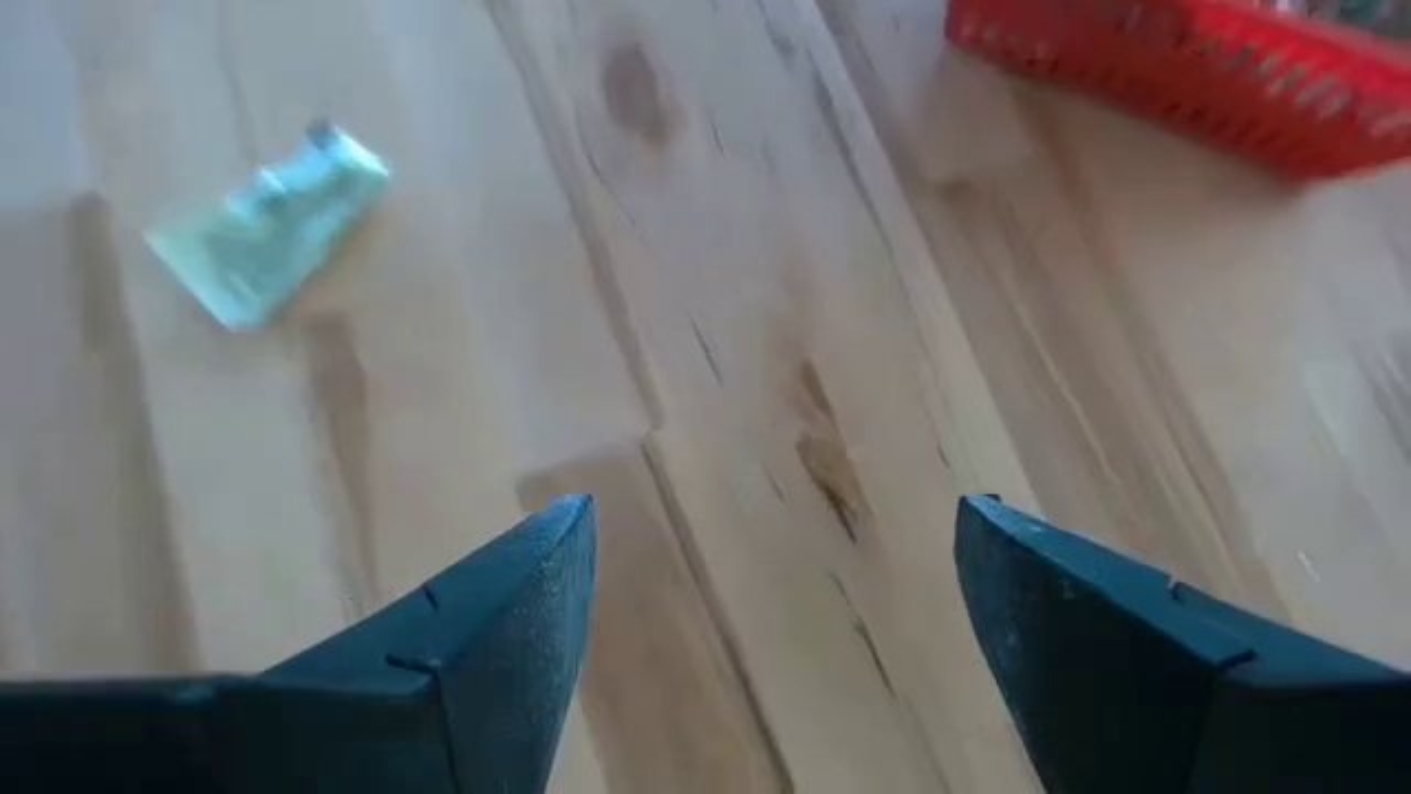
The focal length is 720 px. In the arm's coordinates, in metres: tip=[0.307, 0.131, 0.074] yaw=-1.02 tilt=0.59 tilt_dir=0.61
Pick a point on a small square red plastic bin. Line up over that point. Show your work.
Small square red plastic bin: pixel (1282, 87)
Going straight down, the gripper lands at: (771, 541)
Gap right in the image: about 0.131 m
Gap up in the image: about 0.112 m
Image right, in the arm's axes = (cos(yaw), sin(yaw)) = (cos(-1.02), sin(-1.02)) = (0.523, -0.852)
Image up, in the arm's axes = (-sin(yaw), cos(yaw)) = (0.852, 0.523)
Move = gap right * image right + gap up * image up = 0.131 * (0.523, -0.852) + 0.112 * (0.852, 0.523) = (0.164, -0.053) m
Target = tip + move = (0.307, 0.131) + (0.164, -0.053) = (0.471, 0.078) m
Length of the move = sqrt(0.164^2 + (-0.053)^2) = 0.172 m
Already lined up (within 0.02 m)? 0.172 >= 0.02, so no
